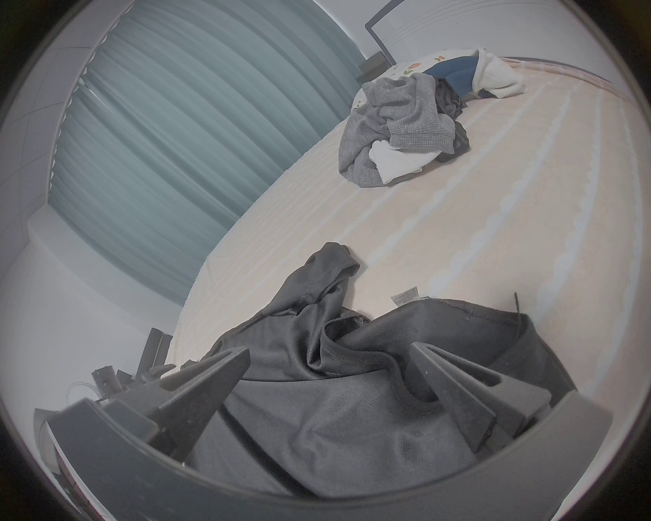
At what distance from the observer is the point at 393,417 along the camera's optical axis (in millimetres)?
98

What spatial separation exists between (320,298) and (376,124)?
0.309 metres

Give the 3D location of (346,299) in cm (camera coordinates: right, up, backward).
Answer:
(2.5, -4.4, -19.7)

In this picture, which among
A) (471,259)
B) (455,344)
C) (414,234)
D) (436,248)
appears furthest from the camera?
(414,234)

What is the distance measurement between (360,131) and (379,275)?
0.879ft

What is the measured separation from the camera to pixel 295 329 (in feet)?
0.663

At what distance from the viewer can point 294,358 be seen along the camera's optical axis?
0.606 ft

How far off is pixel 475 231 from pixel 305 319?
0.209 m

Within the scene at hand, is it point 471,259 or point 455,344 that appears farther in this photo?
point 471,259

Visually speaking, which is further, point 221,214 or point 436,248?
point 221,214

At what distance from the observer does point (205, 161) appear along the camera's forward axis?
111.7 cm

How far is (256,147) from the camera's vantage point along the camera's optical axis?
115.7cm

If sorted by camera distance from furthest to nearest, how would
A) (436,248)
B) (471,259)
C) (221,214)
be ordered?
1. (221,214)
2. (436,248)
3. (471,259)

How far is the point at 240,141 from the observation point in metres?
1.101

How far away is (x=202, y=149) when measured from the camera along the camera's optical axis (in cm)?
105.4

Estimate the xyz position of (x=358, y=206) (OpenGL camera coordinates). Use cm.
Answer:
(5.6, 9.2, -28.6)

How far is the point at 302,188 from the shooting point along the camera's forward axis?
54.6 cm

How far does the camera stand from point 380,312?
0.162 m

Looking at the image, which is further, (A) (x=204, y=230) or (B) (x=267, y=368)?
(A) (x=204, y=230)

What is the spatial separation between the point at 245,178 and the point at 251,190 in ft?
0.344

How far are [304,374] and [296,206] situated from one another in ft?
1.395

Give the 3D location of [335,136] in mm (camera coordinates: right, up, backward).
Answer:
(51, 600, -744)

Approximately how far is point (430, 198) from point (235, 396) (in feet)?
1.288
